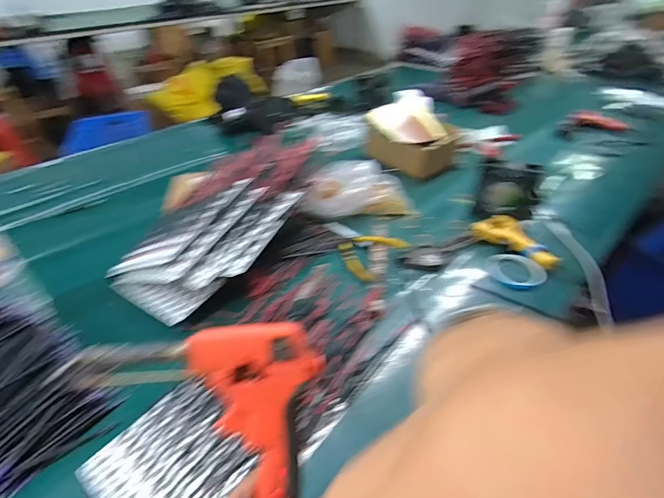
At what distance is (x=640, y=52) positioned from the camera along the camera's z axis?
4.513 feet

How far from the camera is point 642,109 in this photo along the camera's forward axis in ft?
4.202

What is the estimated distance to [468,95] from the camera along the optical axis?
1.340 meters

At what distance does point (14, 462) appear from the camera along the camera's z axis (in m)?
0.406

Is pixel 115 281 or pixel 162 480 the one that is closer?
pixel 162 480

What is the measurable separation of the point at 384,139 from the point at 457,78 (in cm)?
77.4

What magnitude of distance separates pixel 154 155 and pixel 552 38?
1.714 meters

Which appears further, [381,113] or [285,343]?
[381,113]

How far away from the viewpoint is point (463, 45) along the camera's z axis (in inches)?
57.43

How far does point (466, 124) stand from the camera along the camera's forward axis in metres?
1.347

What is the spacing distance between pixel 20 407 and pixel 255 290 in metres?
0.328

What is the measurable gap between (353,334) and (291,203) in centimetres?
25.0

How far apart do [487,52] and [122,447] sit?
1.500m

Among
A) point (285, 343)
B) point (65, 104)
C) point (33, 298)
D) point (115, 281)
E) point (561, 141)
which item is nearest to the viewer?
point (285, 343)

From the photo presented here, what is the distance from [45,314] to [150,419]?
24.7cm

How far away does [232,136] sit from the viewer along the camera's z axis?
1.192 meters

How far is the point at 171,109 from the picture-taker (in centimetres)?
228.8

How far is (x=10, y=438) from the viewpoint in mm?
415

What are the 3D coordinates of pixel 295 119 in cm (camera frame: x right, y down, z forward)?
(-12.1, -42.2, 118.3)

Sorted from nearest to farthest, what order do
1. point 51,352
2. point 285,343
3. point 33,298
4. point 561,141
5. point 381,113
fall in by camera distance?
point 285,343 → point 51,352 → point 33,298 → point 381,113 → point 561,141

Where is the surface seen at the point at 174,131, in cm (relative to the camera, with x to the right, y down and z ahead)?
(-52.8, -39.3, 121.6)

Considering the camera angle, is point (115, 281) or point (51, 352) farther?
point (115, 281)

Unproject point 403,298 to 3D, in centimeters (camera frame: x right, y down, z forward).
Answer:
(11.9, 8.4, 60.6)
